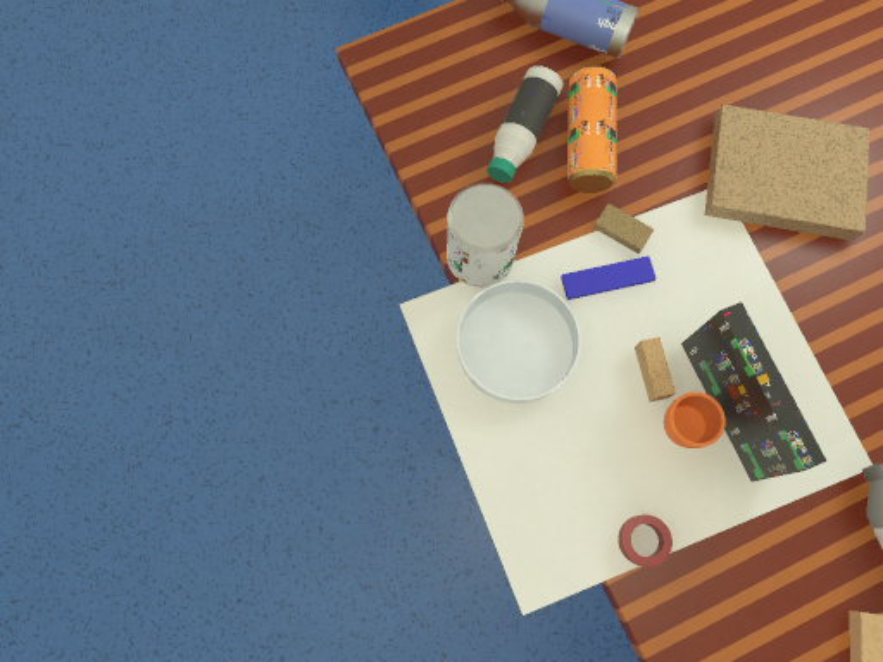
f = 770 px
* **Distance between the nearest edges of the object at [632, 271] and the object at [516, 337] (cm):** 1.3 centimeters
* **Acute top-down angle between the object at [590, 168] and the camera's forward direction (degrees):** 3°
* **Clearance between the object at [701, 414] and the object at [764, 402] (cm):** 0.8 centimeters
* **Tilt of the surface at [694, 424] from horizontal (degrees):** 1°
